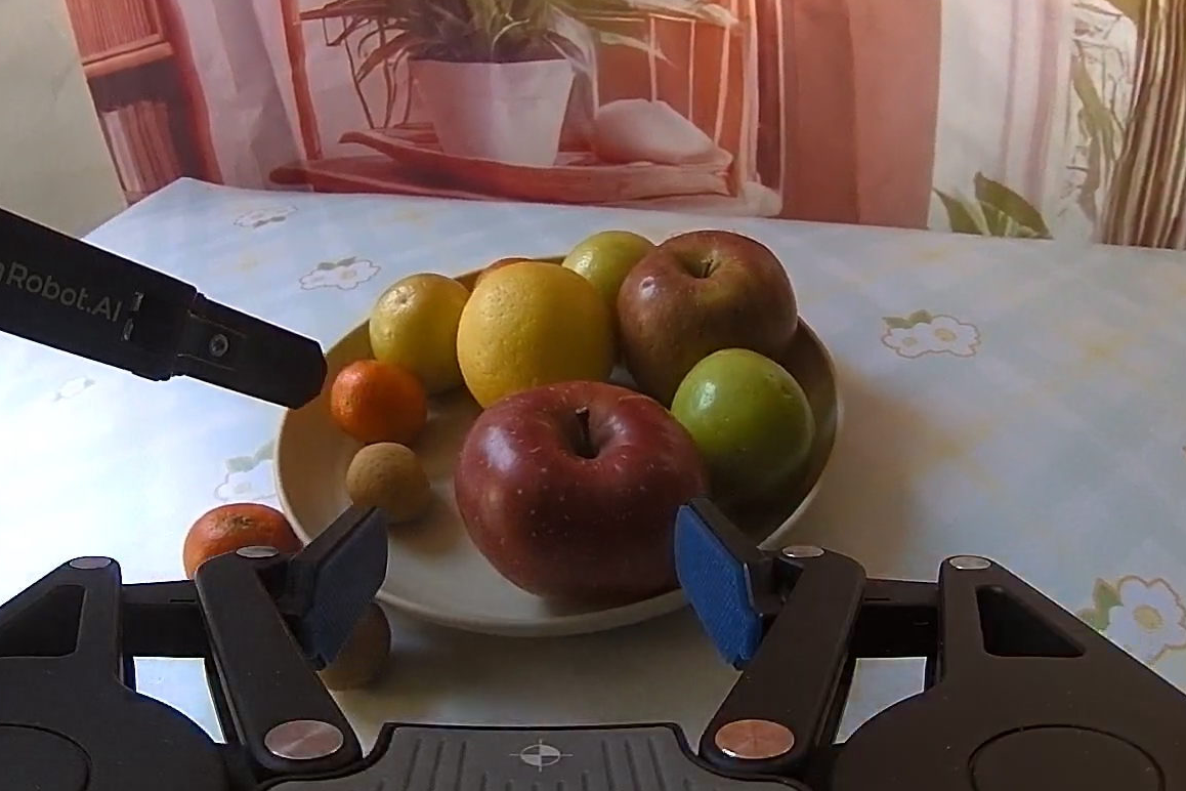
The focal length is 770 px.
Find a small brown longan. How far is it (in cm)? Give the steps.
Location: (388, 484)
Edge pixels: (351, 462), (431, 503)
Size in the image = sqrt((431 - 351)^2 + (503 - 462)^2) = 90 px
Actual size ≈ 2.9 cm
Distance from the camera = focal length * actual size / size in the image = 770 * 2.9 / 90 = 24.8 cm
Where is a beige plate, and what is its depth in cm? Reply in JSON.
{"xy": [567, 619], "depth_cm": 18.0}
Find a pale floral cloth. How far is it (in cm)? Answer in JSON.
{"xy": [1028, 400], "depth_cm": 25.5}
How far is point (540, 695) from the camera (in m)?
0.191
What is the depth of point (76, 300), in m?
0.114
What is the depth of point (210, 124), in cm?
69.2
